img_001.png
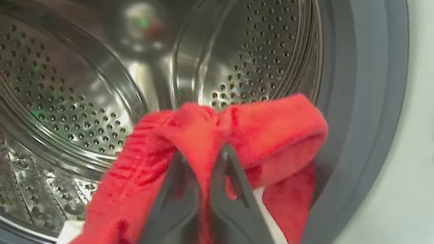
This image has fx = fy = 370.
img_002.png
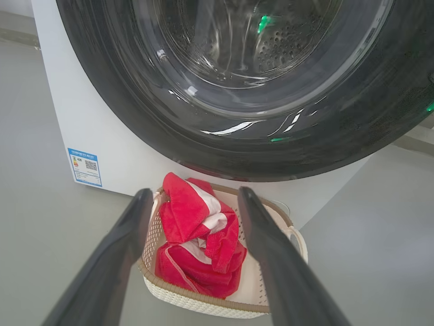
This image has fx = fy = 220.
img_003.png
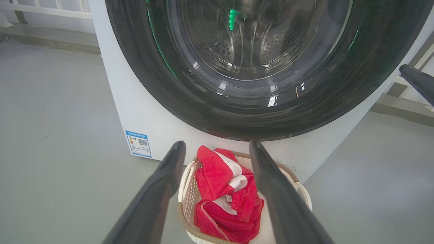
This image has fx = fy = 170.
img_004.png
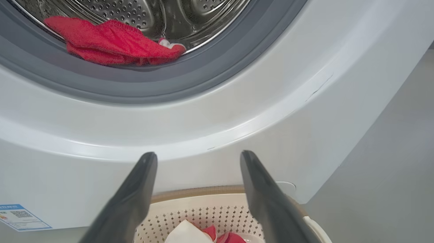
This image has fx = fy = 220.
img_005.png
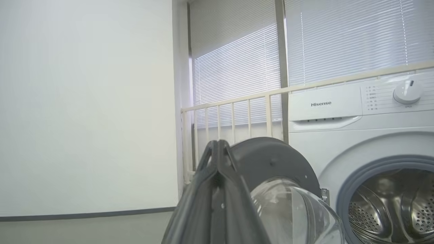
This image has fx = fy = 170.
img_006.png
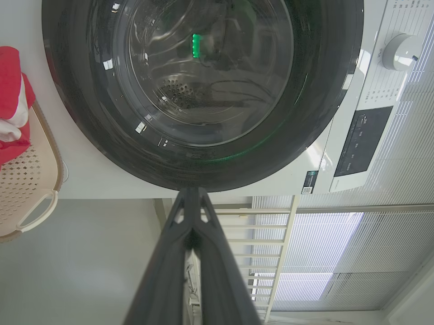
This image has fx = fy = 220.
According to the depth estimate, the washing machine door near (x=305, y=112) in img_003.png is 342 millimetres from the camera.
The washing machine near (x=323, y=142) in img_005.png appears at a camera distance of 546 millimetres.
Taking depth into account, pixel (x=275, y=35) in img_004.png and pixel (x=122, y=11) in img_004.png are 435 millimetres apart.
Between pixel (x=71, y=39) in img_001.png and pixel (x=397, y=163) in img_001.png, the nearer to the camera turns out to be pixel (x=397, y=163) in img_001.png.
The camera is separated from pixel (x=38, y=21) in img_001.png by 519 millimetres.
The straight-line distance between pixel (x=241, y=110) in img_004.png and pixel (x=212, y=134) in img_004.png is 51 millimetres.
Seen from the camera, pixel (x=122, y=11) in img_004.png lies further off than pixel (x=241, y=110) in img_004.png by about 230 millimetres.
